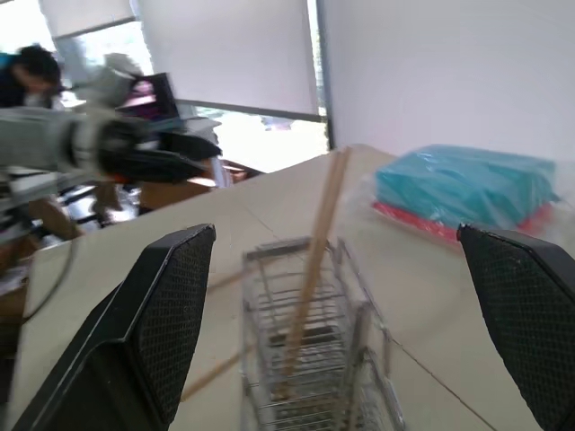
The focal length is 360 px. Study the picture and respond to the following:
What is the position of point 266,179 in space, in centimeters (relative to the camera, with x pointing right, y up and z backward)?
(-3.9, 8.6, -85.3)

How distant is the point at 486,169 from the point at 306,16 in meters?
0.732

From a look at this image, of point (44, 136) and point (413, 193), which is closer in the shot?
point (44, 136)

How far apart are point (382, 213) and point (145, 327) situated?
569mm

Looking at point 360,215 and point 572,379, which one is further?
point 360,215

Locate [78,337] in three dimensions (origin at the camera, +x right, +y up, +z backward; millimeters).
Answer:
(-33, -20, -57)

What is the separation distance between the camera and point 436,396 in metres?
0.320

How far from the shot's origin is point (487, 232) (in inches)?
3.46

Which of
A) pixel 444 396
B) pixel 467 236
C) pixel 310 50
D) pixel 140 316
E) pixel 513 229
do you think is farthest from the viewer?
pixel 310 50

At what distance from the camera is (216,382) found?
0.366 meters

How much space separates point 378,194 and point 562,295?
534mm

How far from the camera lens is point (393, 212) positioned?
22.48 inches

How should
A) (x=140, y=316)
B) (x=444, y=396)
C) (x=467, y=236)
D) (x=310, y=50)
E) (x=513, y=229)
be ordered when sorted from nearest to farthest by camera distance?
(x=140, y=316) < (x=467, y=236) < (x=444, y=396) < (x=513, y=229) < (x=310, y=50)

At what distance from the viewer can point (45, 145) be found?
346mm

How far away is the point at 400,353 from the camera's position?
36.5 cm

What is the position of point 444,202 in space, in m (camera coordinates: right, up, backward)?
(0.225, 0.018, -0.491)

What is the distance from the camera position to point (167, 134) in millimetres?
382

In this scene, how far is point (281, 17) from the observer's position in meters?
1.079

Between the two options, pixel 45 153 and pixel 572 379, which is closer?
pixel 572 379

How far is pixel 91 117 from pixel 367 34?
74.8 centimetres

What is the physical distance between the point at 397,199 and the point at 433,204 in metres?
0.061

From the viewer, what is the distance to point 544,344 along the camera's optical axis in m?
0.068

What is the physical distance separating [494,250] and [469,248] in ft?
0.039
